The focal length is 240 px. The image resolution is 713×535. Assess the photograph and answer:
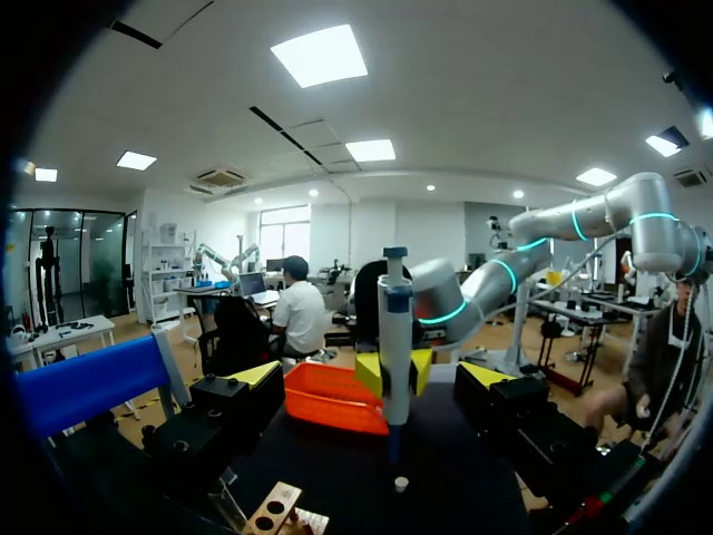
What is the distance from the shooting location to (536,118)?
5.049 ft

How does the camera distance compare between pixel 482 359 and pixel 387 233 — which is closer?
pixel 482 359

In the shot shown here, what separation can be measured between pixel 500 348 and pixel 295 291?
8.866 feet

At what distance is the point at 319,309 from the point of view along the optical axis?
6.192 ft

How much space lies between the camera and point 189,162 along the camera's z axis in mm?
2417

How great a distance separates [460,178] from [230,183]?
13.606 feet

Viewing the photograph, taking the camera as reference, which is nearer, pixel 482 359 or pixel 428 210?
pixel 482 359

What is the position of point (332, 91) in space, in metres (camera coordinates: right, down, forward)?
(-0.315, -1.669, 1.607)

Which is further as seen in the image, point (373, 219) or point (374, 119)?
point (373, 219)

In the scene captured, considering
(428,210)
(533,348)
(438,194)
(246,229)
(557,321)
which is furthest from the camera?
(246,229)

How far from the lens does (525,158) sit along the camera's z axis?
2517 millimetres

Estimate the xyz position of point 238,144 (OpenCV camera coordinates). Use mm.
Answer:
(-1634, -1708, 2317)

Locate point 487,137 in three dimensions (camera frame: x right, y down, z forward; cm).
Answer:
(145.0, -171.6, 222.9)

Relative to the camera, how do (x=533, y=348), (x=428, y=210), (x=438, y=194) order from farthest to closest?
(x=428, y=210) > (x=438, y=194) > (x=533, y=348)

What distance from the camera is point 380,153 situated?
2.92 meters

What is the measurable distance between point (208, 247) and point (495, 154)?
3891mm

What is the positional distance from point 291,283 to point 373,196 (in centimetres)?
363.9

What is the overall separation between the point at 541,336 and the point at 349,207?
4776mm

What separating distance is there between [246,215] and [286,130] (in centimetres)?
430.6

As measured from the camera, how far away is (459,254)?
5062 millimetres

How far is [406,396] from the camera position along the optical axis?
0.541ft

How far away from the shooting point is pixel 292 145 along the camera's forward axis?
2614 millimetres

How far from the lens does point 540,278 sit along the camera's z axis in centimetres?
440.4
